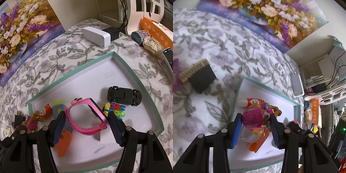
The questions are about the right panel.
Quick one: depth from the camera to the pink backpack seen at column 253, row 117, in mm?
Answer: about 95 mm
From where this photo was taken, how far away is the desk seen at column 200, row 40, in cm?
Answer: about 16.9 cm
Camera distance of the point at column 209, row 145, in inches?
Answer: about 2.1 in
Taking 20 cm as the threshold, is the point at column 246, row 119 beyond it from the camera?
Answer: no
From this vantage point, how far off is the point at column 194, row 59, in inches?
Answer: about 5.9 in
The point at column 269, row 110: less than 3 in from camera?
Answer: no
